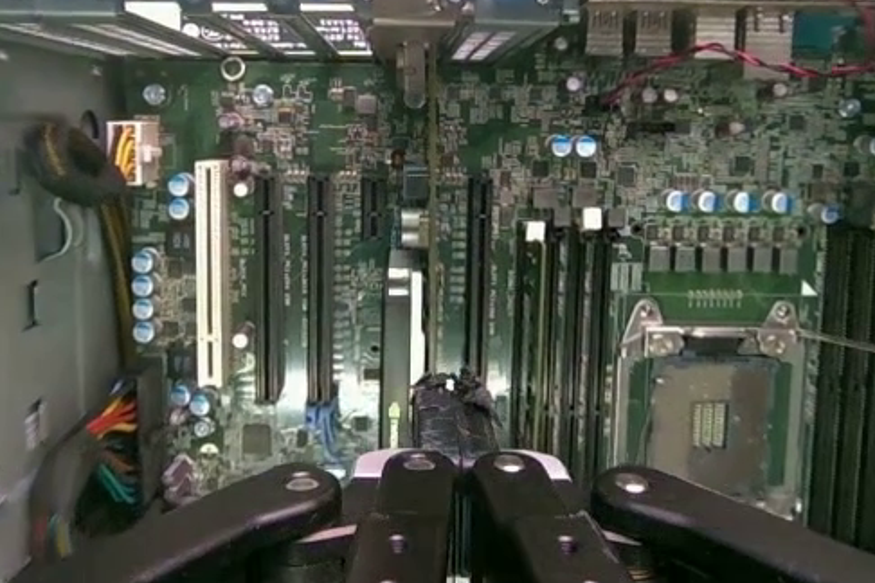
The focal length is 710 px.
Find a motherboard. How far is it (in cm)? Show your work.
Position in the image: (348, 236)
Opposite edges: (134, 268), (828, 272)
Size in the image = sqrt((828 - 134)^2 + (272 - 268)^2) = 694 px
True size ≈ 27.2 cm
Distance = focal length * true size / size in the image = 710 * 27.2 / 694 = 27.8 cm
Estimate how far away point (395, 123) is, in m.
0.27
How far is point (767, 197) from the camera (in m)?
0.28
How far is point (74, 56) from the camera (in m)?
0.24
